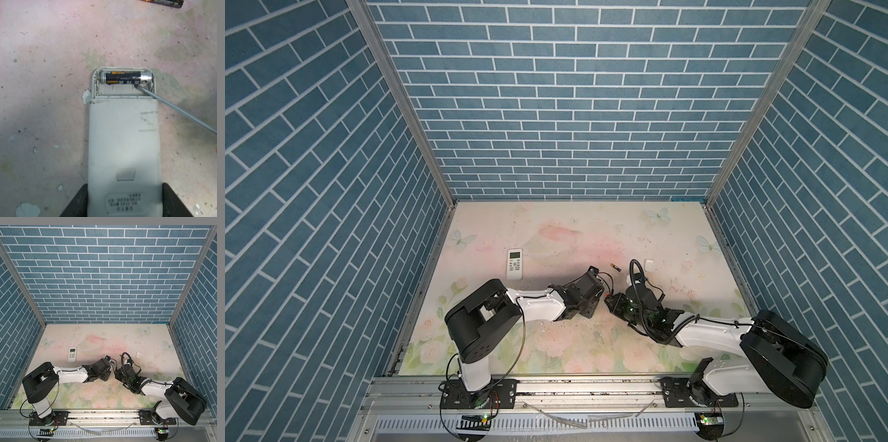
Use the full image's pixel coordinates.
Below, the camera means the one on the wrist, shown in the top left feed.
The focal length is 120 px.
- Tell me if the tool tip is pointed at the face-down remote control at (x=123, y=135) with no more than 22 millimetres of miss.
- No.
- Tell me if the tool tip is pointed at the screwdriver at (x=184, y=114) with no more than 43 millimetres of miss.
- No.
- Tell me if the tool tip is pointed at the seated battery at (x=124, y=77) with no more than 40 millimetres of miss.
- No.
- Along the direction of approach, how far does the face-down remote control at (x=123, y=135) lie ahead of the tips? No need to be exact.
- 1 centimetre.
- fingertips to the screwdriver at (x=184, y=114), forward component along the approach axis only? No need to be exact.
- 3 centimetres.
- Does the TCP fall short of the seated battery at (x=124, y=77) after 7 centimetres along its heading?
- No.
